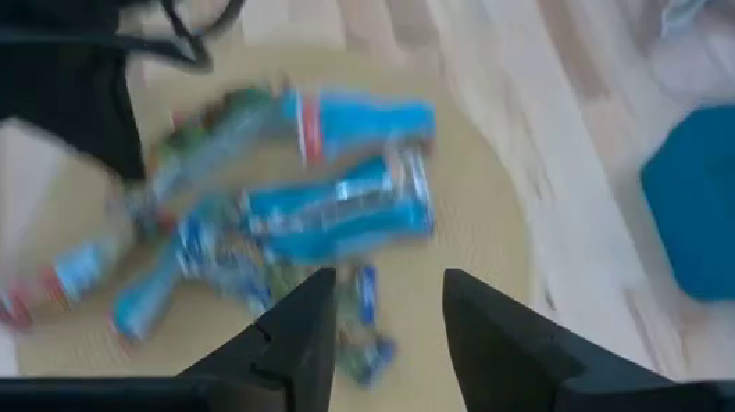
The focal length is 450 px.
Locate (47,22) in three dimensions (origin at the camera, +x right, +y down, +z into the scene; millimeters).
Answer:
(-133, -76, 182)

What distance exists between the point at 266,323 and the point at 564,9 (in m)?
0.432

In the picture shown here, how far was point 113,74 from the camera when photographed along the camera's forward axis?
217 millimetres

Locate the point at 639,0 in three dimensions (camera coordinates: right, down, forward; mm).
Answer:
(242, -183, 411)

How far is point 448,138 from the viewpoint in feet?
1.189

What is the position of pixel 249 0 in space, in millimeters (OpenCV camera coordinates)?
(-109, -189, 412)

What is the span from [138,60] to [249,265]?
0.225m

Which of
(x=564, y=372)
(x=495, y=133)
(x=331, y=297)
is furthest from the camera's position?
(x=495, y=133)

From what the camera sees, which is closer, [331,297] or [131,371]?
[331,297]

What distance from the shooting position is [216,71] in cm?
38.3

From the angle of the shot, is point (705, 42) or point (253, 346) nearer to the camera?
point (253, 346)

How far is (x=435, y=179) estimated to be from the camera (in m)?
0.350

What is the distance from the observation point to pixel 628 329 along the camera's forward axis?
0.316m

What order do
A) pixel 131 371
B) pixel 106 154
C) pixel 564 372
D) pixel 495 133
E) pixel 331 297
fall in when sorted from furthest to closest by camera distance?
pixel 495 133 → pixel 131 371 → pixel 106 154 → pixel 331 297 → pixel 564 372

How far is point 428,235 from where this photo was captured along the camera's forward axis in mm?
335

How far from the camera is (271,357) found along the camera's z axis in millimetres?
63

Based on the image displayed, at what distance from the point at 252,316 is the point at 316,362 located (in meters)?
0.256

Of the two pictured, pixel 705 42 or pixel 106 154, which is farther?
pixel 705 42

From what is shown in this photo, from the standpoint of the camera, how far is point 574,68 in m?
0.387

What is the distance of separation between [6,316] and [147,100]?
192 mm

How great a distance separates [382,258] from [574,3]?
29.1 cm

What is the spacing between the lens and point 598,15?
40.6 centimetres

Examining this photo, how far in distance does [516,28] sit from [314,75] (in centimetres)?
18.1
